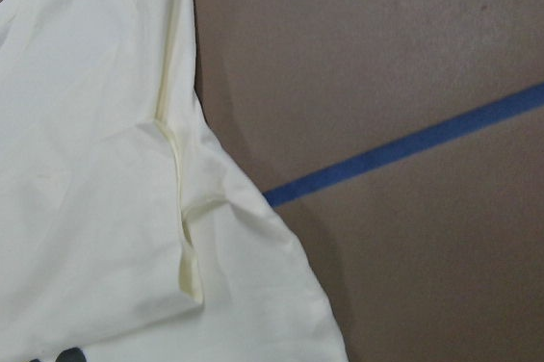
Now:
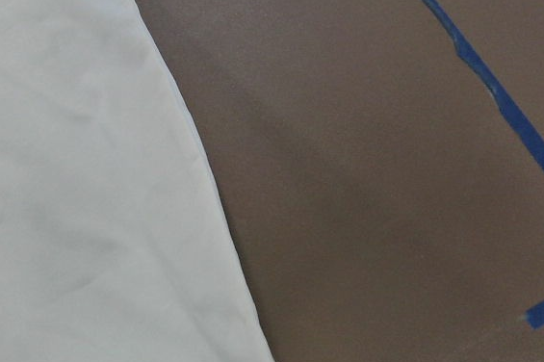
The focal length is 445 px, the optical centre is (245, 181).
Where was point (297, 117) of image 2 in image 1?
out of view
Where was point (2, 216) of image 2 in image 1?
out of view
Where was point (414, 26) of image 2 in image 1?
out of view
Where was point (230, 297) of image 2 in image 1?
out of view
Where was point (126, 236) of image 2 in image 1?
out of view
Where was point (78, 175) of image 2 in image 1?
out of view
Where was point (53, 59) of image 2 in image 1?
out of view
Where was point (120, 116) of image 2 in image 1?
out of view
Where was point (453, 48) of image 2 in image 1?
out of view
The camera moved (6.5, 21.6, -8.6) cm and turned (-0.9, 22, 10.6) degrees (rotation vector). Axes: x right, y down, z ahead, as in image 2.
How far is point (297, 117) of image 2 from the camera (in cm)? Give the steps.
Same point in image 1: out of view, so can't triangulate
Depth by eye ≈ 27.0 cm
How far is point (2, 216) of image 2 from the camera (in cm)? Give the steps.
Same point in image 1: out of view, so can't triangulate
Depth by eye ≈ 27.5 cm
